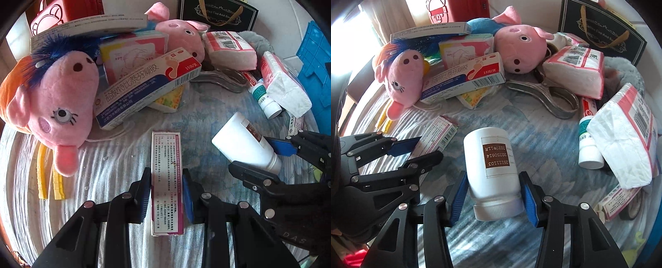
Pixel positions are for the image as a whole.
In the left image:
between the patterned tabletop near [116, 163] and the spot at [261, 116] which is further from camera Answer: The spot at [261, 116].
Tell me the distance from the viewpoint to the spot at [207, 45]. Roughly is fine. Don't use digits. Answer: One hundred sixty-six millimetres.
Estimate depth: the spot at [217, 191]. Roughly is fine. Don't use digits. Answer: One hundred sixteen millimetres.
